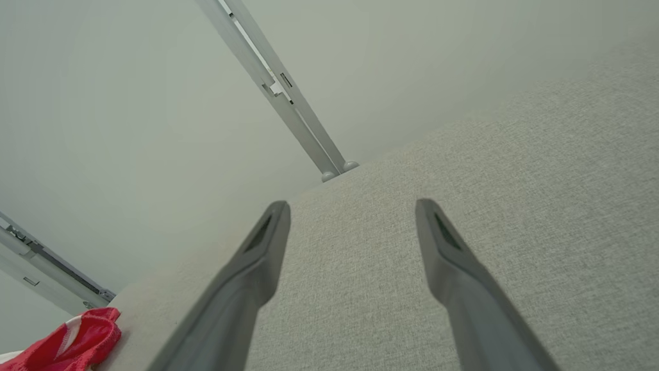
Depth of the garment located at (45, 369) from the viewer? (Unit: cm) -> Roughly 39.2 cm from the viewpoint.
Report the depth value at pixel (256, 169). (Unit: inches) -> That's 33.6 in.
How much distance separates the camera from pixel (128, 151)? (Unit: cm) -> The depth is 86.1 cm.
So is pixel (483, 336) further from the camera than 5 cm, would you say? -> Yes
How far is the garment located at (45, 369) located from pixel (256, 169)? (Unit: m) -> Roughly 0.560 m.
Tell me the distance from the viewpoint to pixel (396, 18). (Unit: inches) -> I'd say 24.4 in.
